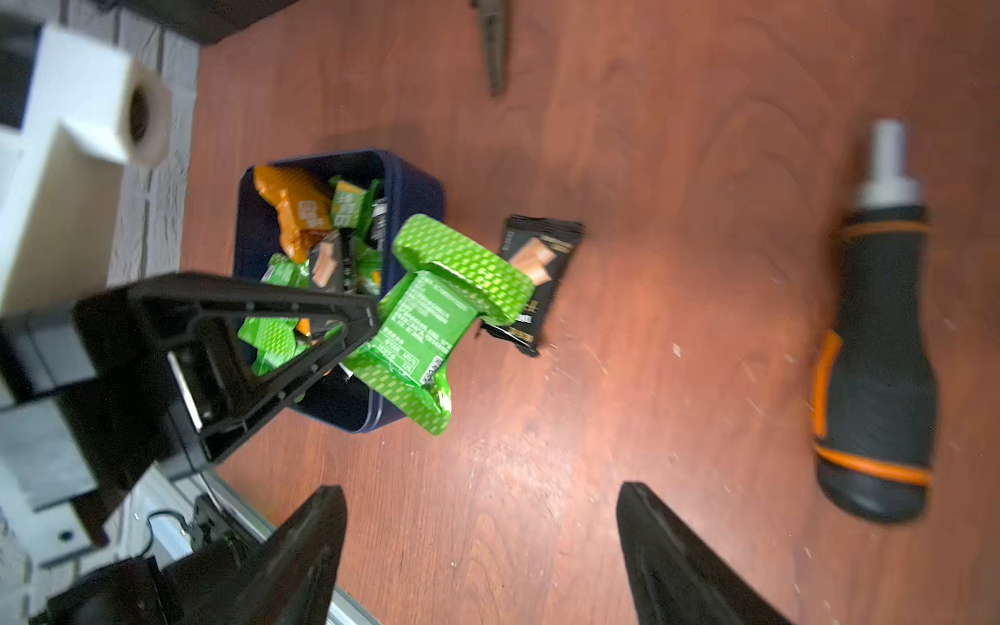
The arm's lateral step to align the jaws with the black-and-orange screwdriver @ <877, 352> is 16 cm right.
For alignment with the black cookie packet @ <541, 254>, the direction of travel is right.
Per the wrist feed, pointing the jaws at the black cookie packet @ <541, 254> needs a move up.
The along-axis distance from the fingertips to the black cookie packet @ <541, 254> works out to 15 cm.
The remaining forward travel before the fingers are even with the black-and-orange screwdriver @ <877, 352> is 6 cm.
